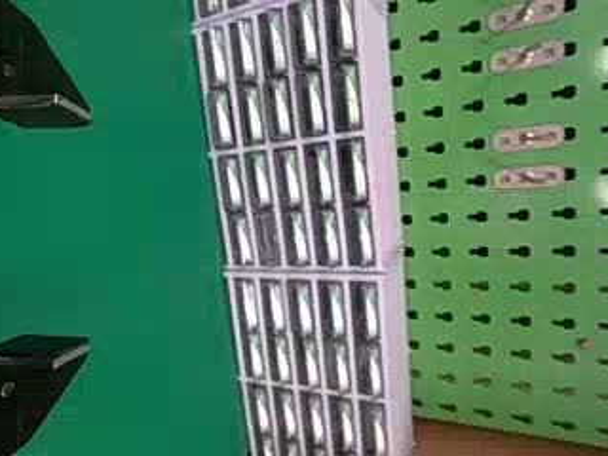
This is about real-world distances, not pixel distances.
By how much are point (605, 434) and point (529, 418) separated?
3.36 inches

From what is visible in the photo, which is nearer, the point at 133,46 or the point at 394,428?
the point at 133,46

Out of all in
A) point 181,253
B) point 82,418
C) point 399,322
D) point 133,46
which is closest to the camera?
point 82,418

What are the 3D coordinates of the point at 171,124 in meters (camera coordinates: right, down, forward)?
(-0.162, -0.127, 0.492)

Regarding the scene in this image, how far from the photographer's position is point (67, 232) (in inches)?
14.51

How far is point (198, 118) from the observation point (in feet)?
1.761

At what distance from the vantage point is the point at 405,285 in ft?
2.110

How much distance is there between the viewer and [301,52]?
48.0 centimetres

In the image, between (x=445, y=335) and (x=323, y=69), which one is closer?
(x=323, y=69)

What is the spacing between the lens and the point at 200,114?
1.769ft

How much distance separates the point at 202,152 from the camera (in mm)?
540

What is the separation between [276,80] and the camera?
483 millimetres

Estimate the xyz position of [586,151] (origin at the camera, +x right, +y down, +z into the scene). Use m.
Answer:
(0.341, -0.094, 0.524)

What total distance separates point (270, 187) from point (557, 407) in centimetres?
49.9

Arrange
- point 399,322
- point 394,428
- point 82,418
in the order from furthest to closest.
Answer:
point 399,322, point 394,428, point 82,418

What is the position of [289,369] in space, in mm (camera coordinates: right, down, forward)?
(-20, 193, 558)

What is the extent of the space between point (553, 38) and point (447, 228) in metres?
0.262

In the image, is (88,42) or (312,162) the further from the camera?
(312,162)

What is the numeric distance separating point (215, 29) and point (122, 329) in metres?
0.380

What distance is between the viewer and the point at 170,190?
19.18 inches

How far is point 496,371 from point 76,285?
1.871 ft

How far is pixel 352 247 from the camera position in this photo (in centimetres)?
50.8

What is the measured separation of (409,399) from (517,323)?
199mm
